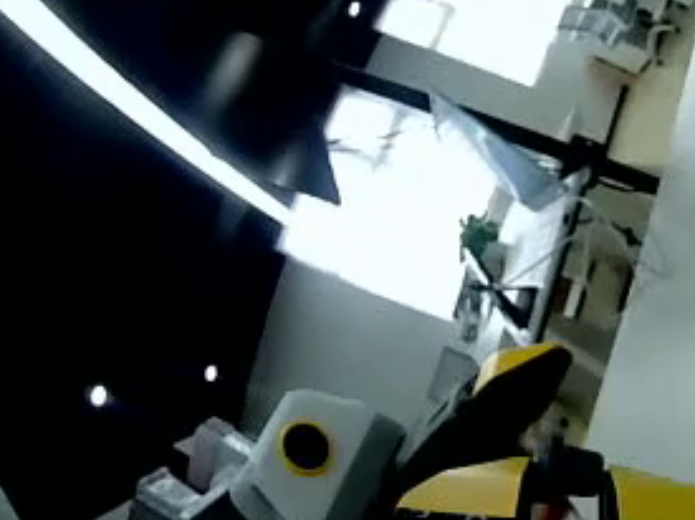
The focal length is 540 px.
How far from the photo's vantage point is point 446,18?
4.532m

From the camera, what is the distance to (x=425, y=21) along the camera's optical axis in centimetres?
458.8

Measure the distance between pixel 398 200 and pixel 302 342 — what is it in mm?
1527

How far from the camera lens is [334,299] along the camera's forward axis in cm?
468.8

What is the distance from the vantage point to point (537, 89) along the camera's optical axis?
4.323 m

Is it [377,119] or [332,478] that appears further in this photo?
[377,119]

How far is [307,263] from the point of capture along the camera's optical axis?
15.548 ft

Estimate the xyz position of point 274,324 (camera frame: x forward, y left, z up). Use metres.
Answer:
(4.885, 0.693, -0.580)

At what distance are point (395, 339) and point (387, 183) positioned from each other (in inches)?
51.83

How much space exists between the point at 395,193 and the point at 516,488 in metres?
4.436

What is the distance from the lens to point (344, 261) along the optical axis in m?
4.633

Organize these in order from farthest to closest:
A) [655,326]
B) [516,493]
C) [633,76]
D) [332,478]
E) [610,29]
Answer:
[633,76] → [610,29] → [655,326] → [332,478] → [516,493]

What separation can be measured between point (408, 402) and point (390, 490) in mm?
4447

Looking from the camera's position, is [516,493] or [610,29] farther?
[610,29]

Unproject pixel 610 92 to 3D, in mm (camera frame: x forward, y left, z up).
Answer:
(4125, -2253, 1497)

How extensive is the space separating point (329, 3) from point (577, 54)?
2252 mm

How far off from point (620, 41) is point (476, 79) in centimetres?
131.8

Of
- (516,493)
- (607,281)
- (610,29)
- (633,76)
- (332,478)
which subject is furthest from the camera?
(633,76)

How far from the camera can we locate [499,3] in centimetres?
437.4

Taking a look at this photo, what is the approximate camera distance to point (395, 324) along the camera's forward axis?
4.536m

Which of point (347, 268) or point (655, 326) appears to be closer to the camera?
point (655, 326)

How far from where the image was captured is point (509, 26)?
14.296 ft

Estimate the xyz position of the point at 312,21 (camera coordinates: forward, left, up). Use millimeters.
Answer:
(3864, 377, 1781)
